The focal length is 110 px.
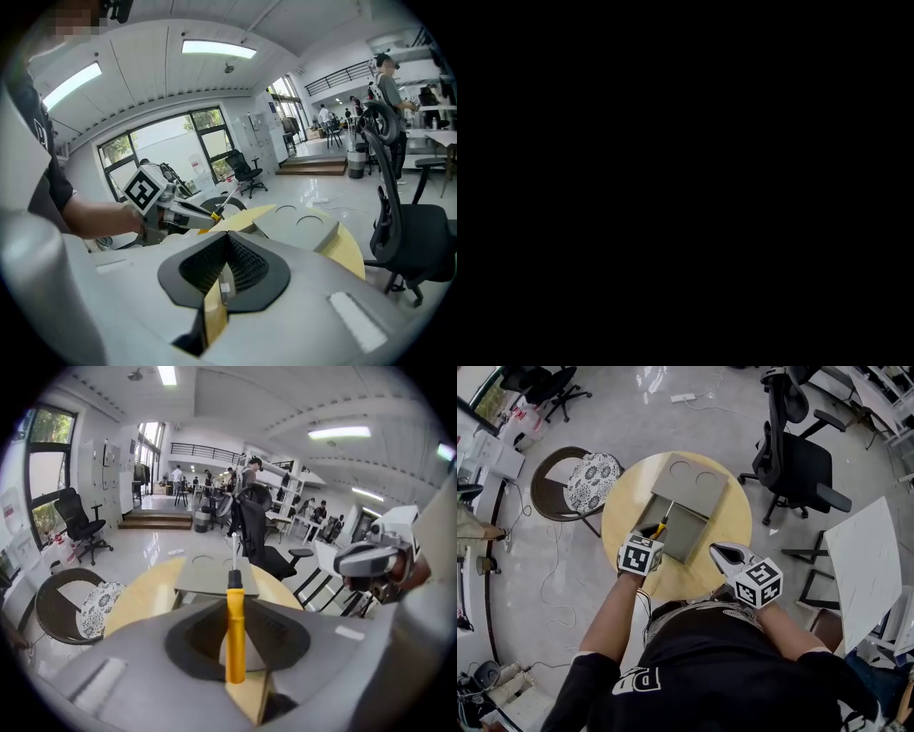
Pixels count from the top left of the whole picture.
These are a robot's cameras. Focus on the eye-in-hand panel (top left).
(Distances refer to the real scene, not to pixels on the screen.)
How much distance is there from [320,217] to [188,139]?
301.8 cm

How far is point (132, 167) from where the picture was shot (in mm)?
2088

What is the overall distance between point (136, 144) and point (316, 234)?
326.7 centimetres

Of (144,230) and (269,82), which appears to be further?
(269,82)

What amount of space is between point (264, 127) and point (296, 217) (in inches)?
121.45

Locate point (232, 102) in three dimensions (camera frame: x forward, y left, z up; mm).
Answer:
(2860, -131, 2310)

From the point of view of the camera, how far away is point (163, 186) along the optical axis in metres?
0.173

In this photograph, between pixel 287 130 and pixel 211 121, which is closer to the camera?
pixel 211 121

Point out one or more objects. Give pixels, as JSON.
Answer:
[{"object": "screwdriver", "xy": [217, 212]}]

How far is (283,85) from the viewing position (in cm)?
440.0

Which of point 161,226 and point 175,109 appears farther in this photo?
point 175,109

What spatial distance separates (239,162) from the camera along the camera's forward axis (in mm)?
2673

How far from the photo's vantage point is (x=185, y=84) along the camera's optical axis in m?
1.826

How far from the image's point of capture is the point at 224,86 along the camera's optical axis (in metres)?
2.429

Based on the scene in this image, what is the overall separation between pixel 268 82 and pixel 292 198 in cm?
323.7

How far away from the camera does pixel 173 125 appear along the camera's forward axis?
2.480 metres

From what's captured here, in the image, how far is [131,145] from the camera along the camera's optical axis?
2014 millimetres

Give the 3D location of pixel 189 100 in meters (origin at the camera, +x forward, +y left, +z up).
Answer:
(2.248, 0.971, 1.954)
